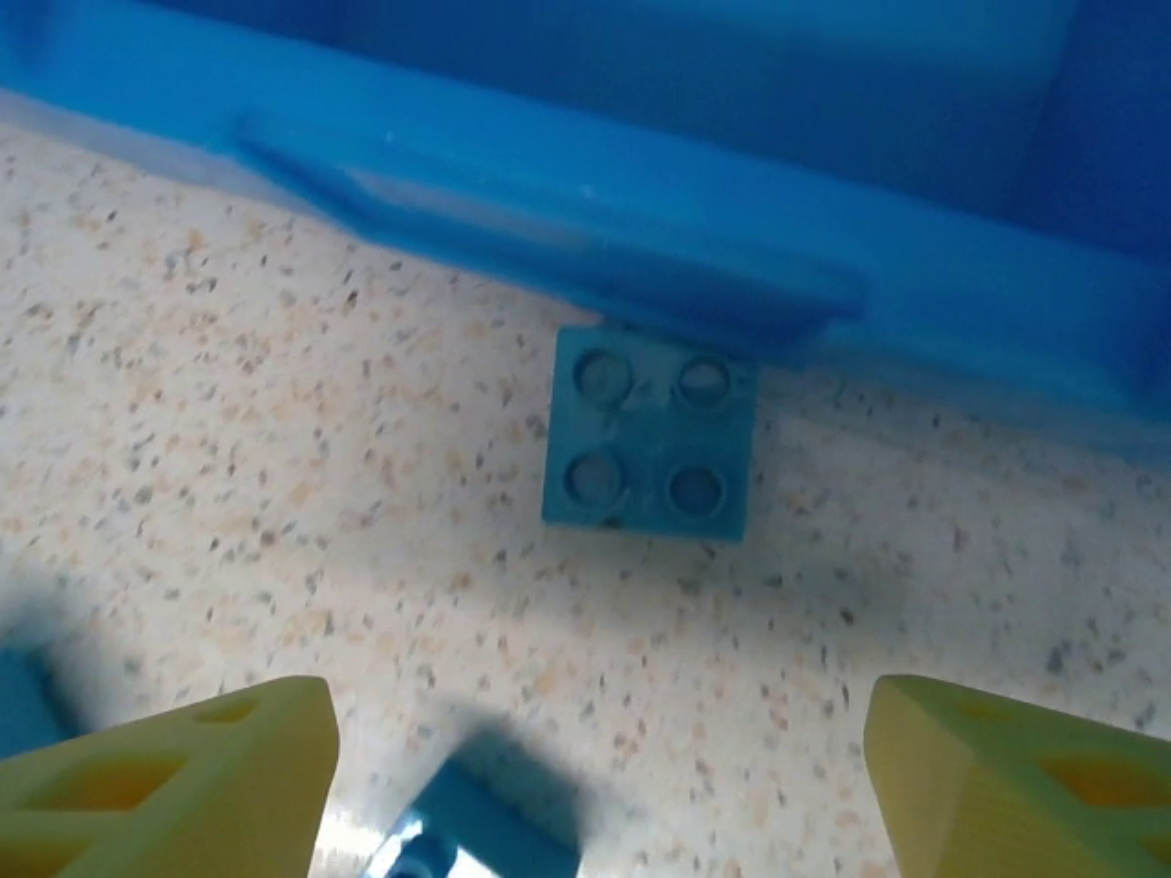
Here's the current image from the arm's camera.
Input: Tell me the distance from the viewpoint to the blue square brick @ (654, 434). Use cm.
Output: 11.1 cm.
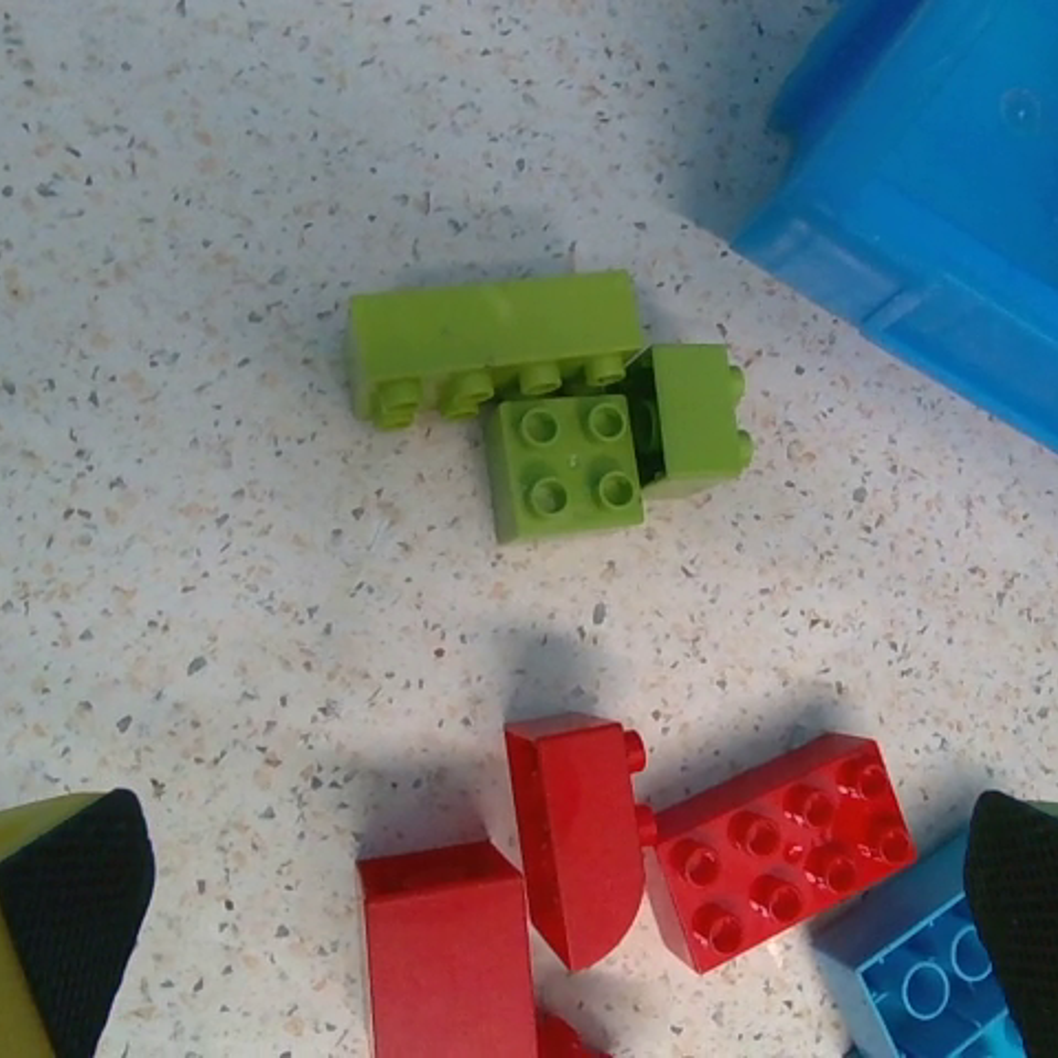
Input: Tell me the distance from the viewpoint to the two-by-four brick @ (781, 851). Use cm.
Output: 20.1 cm.
